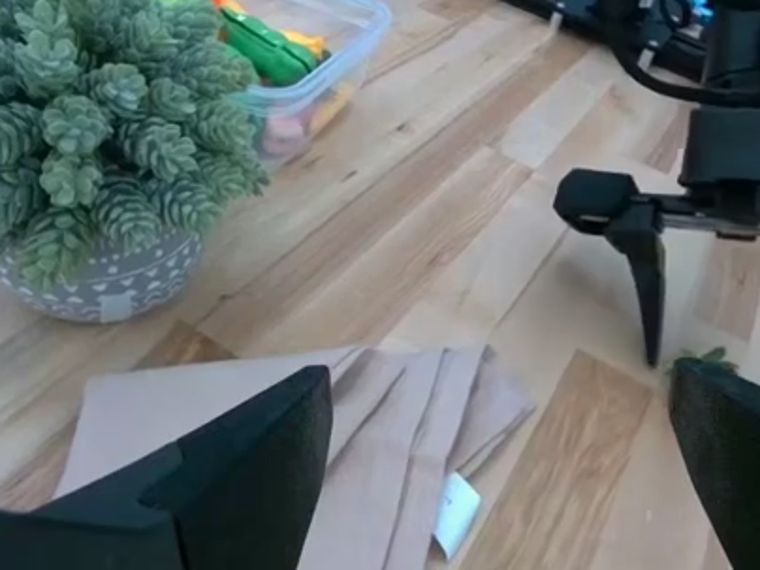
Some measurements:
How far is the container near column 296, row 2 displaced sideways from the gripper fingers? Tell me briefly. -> 124 mm left, roughly.
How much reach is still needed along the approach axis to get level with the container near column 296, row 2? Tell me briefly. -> Roughly 413 mm.
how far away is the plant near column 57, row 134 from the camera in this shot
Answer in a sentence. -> I'd say 199 mm.
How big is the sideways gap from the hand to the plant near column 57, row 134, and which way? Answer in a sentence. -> My estimate is 138 mm left.
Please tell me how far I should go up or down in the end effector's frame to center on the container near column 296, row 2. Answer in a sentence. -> Go 99 mm up.
